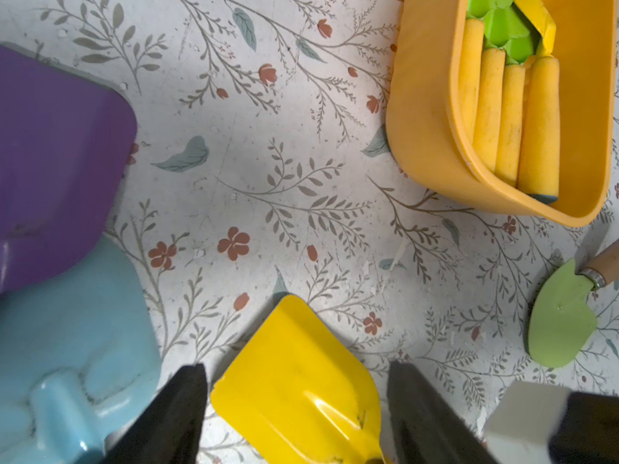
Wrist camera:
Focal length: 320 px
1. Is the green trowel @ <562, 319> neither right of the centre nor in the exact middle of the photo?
no
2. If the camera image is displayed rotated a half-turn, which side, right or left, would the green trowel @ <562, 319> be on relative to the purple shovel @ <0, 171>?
left
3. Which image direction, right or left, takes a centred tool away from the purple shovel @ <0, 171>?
right
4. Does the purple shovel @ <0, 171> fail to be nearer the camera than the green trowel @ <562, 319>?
no
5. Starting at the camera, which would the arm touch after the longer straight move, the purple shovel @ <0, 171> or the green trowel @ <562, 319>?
the green trowel
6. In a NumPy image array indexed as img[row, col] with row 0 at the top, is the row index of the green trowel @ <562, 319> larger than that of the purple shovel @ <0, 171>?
yes
